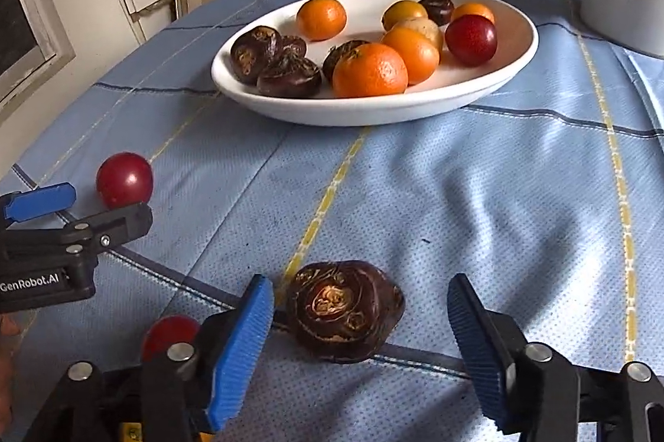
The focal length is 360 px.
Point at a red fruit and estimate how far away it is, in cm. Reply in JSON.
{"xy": [469, 36], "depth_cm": 23.2}
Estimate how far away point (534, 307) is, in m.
0.129
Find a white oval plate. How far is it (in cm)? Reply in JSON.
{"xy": [511, 38], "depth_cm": 25.0}
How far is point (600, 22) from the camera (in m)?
0.293
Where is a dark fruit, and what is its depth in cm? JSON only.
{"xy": [344, 307], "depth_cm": 12.4}
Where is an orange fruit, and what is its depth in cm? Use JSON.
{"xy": [374, 68], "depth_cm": 19.1}
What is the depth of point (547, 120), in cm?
20.8
